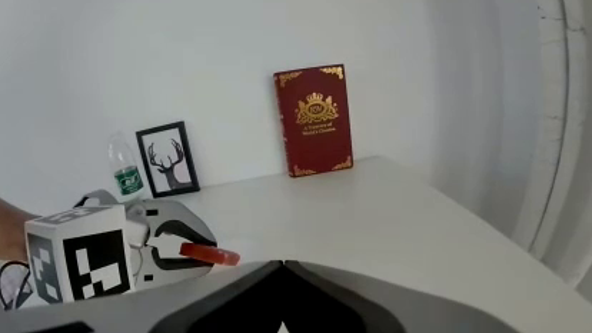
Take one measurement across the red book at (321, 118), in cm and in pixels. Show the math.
Actual size ≈ 17.0 cm
Endpoints: (282, 125), (347, 115)
Apparent size = √((347 - 282)² + (125 - 115)²) = 66 px
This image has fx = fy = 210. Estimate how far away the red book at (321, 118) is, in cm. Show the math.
Depth = focal length × actual size / apparent size = 210 × 17.0 / 66 = 54.1 cm
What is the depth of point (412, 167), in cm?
64.9
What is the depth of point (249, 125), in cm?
57.6
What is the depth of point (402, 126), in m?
0.609
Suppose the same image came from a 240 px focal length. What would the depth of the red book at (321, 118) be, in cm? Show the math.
Depth = focal length × actual size / apparent size = 240 × 17.0 / 66 = 61.8 cm
